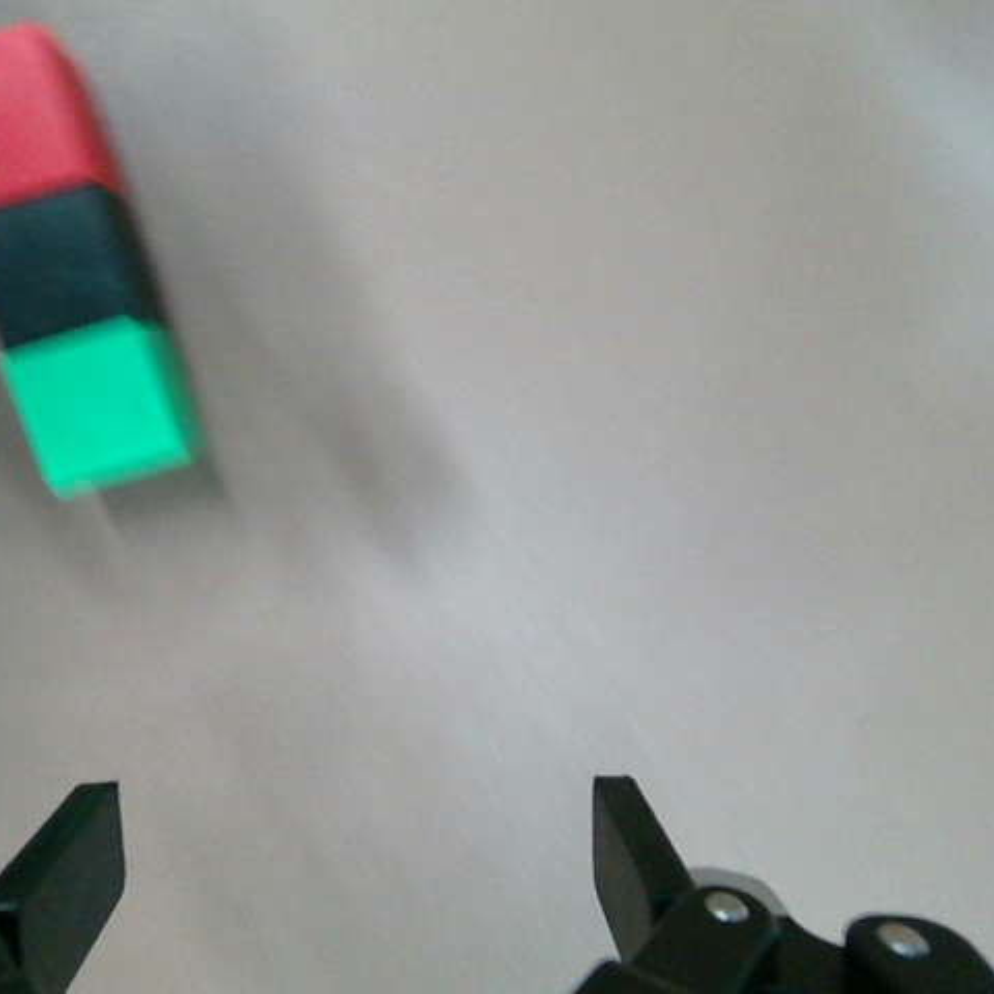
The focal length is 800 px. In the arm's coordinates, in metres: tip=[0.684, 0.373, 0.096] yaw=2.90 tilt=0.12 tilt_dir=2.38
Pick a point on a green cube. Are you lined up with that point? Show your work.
Green cube: at (100, 398)
Where the gripper would land: (342, 638)
Gap right in the image ~ -0.056 m
Gap up in the image ~ 0.079 m
Image right, in the arm's axes = (cos(yaw), sin(yaw)) = (cos(2.90), sin(2.90)) = (-0.971, 0.239)
Image up, in the arm's axes = (-sin(yaw), cos(yaw)) = (-0.239, -0.971)
Move = gap right * image right + gap up * image up = -0.056 * (-0.971, 0.239) + 0.079 * (-0.239, -0.971) = (0.035, -0.090) m
Target = tip + move = (0.684, 0.373) + (0.035, -0.090) = (0.719, 0.283) m
Length of the move = sqrt(0.035**2 + (-0.090)**2) = 0.097 m
Lined up (within 0.02 m)? 0.097 >= 0.02, so no
